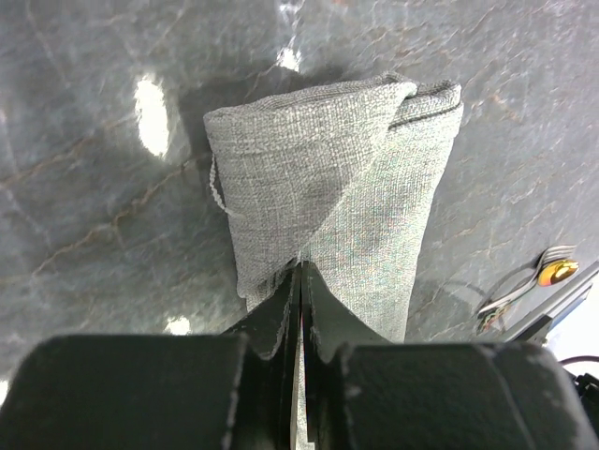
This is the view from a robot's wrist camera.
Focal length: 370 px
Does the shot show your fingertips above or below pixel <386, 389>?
above

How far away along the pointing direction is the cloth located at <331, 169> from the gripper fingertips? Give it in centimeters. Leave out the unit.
1.0

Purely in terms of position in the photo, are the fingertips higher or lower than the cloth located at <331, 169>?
lower

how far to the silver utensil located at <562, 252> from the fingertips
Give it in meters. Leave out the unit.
0.409

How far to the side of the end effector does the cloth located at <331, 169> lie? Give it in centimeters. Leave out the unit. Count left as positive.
-1.0

